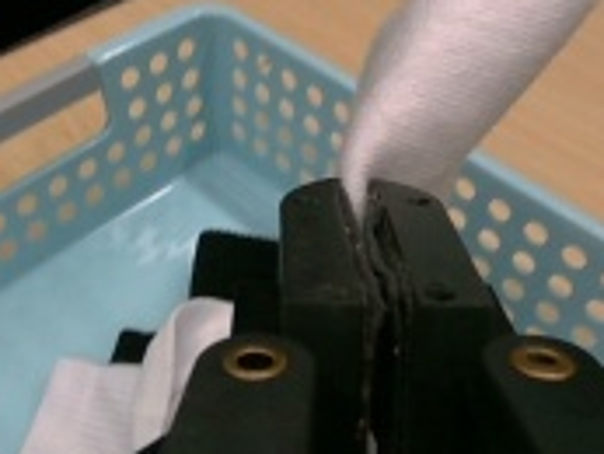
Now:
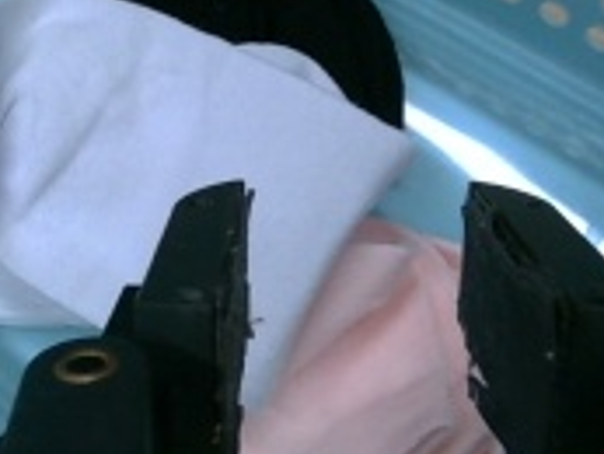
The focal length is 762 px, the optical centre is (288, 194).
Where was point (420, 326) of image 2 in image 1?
out of view
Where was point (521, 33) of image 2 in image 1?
hidden
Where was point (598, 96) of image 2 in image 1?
out of view
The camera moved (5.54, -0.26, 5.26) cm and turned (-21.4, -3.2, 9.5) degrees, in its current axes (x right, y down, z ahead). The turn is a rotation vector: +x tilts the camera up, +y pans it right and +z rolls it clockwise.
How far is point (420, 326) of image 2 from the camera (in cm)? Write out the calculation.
In image 1: out of view, so can't triangulate
Estimated depth ≈ 19.1 cm
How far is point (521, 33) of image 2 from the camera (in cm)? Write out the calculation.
In image 1: hidden, so can't triangulate
Estimated depth ≈ 23.2 cm
